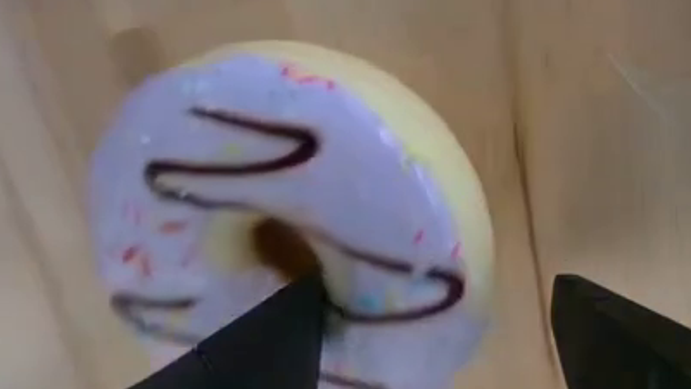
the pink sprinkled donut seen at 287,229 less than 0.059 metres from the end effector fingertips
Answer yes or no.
yes

